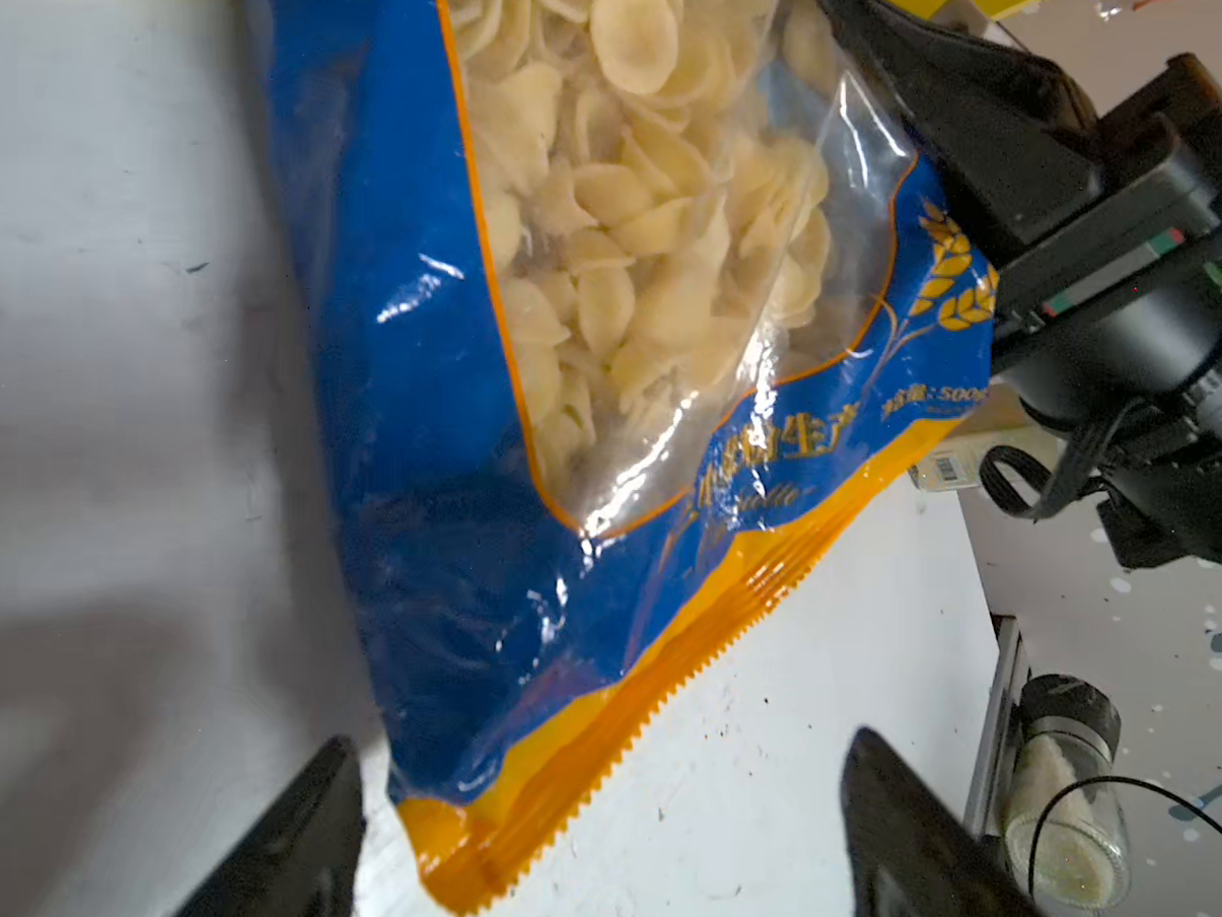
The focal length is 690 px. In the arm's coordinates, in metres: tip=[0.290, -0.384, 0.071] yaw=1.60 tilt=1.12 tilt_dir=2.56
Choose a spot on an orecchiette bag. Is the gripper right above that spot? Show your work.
Orecchiette bag: at (652, 293)
Going straight down, the gripper lands at: (534, 759)
Error right in the picture ≈ 0.010 m
Error up in the picture ≈ 0.070 m
Picture right, in the arm's axes = (cos(yaw), sin(yaw)) = (cos(1.60), sin(1.60)) = (-0.029, 1.000)
Picture up, in the arm's axes = (-sin(yaw), cos(yaw)) = (-1.000, -0.029)
Move = error right × picture right + error up × picture up = 0.010 × (-0.029, 1.000) + 0.070 × (-1.000, -0.029) = (-0.070, 0.008) m
Target = tip + move = (0.290, -0.384) + (-0.070, 0.008) = (0.220, -0.376) m
Distance to move = √((-0.070)² + 0.008²) = 0.070 m
Lined up (within 0.02 m)? 0.070 ≥ 0.02, so no
